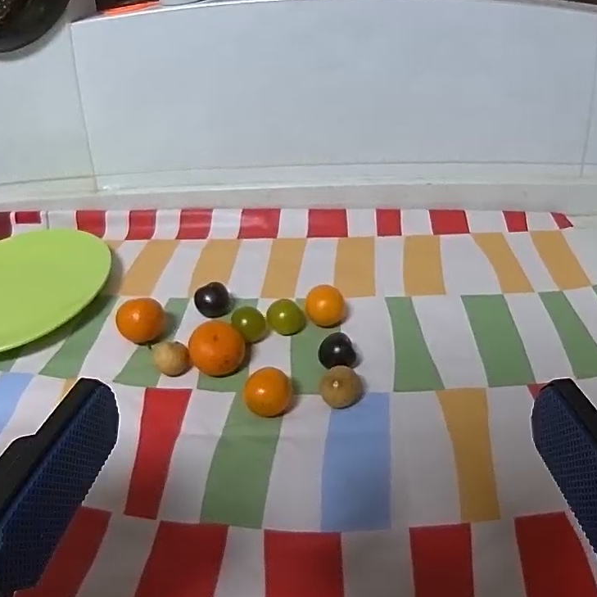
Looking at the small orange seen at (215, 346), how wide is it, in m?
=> 0.041m
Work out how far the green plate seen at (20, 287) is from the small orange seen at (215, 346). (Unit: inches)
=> 10.2in
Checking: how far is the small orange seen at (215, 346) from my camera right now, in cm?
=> 34.6cm
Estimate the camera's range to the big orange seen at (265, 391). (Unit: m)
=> 0.314m
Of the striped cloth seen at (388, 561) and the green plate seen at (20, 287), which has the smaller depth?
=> the striped cloth
